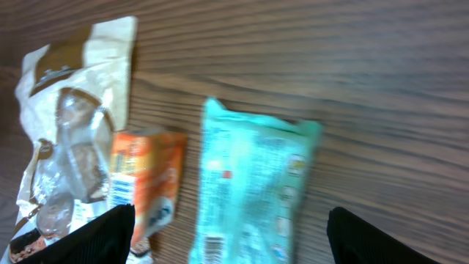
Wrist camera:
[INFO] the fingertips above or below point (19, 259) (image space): above
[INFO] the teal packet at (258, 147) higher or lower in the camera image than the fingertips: higher
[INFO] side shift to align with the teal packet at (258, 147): right 1.5 centimeters
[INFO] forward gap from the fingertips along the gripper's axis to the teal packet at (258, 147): 5.5 centimeters
